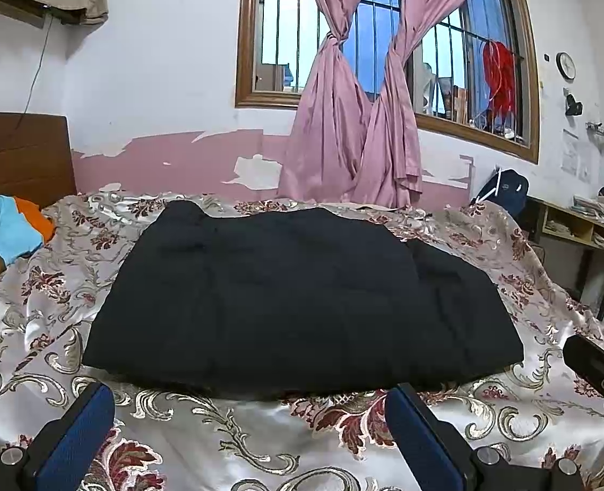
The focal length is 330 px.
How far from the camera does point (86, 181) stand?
4.799 feet

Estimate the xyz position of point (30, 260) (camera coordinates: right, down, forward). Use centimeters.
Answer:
(-70.0, 1.4, 65.2)

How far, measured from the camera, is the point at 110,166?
57.49 inches

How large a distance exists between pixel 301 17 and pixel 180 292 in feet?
5.41

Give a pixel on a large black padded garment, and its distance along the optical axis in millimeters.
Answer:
(298,294), 351 millimeters

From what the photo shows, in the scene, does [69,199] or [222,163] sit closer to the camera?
[69,199]

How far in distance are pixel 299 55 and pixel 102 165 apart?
1.15 meters

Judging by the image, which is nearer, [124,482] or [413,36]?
[124,482]

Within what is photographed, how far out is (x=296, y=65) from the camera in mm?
1490

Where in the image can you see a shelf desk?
(583, 230)

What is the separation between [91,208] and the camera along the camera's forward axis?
47.46 inches

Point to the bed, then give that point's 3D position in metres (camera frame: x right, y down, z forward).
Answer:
[254, 482], at (-0.034, 0.200, 0.227)

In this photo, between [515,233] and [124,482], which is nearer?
[124,482]

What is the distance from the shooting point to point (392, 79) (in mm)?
1472

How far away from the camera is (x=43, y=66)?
1.07 meters

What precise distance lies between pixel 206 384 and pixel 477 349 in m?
0.32

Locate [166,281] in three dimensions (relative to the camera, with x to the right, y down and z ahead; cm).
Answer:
(-14.8, 3.8, 34.0)

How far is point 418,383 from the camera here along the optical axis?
33.6 centimetres

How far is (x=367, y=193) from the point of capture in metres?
1.55

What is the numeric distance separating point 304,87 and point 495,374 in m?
1.45
